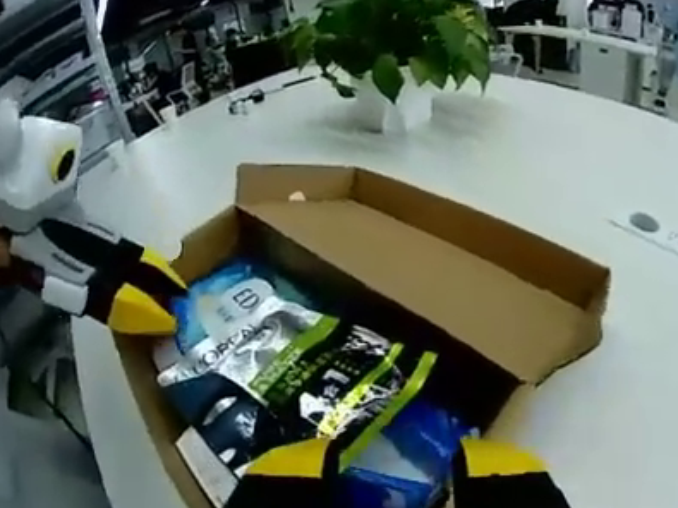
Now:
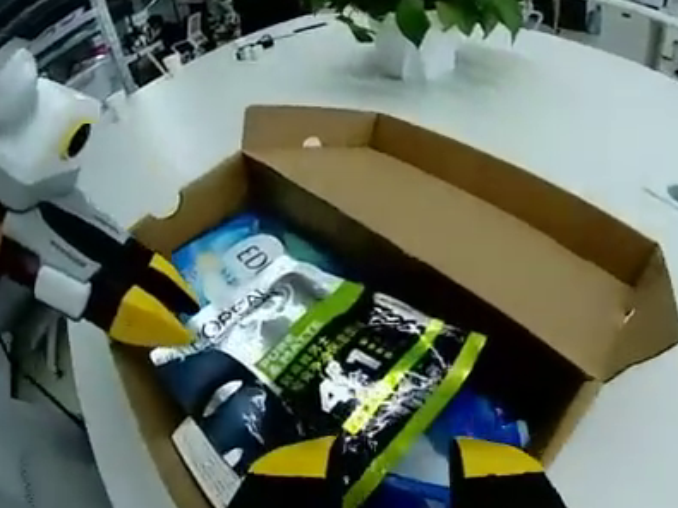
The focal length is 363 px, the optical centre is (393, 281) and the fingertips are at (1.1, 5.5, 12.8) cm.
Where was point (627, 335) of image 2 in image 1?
[567, 347]
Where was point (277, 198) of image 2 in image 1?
[267, 247]
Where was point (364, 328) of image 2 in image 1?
[338, 352]
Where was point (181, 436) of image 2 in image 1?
[183, 443]
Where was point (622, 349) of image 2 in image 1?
[557, 358]
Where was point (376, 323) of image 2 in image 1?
[348, 348]
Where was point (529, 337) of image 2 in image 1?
[473, 353]
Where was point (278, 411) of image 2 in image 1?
[267, 418]
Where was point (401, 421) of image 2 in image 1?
[364, 423]
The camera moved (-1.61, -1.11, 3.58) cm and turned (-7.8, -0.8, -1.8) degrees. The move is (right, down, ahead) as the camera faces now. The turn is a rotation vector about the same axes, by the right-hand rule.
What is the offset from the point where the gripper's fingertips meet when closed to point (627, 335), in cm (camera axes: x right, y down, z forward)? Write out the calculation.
In image 1: (567, 347)
Lens distortion: too large to triangulate
Depth by eye ≈ 14.7 cm
Right of the camera ≈ 11.3 cm
Down from the camera ≈ 2.6 cm
Offset = (right, down, depth) - fingertips = (11.3, 2.6, 14.7) - (1.1, 5.5, 12.8) = (10.2, -2.9, 1.9) cm
Between the fingers? no
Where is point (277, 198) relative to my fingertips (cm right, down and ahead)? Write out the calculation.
In image 1: (267, 247)
Lens distortion: small
Corrected for the turn = (267, 247) rotated by (7.8, 0.8, 1.8) degrees = (272, 192)
Shift in y = 192 - 198 = -6 px, too small to triangulate
Depth by eye ≈ 25.6 cm
Right of the camera ≈ -8.7 cm
Down from the camera ≈ -6.2 cm
Offset = (right, down, depth) - fingertips = (-8.7, -6.2, 25.6) - (1.1, 5.5, 12.8) = (-9.8, -11.7, 12.8) cm
Between the fingers? no
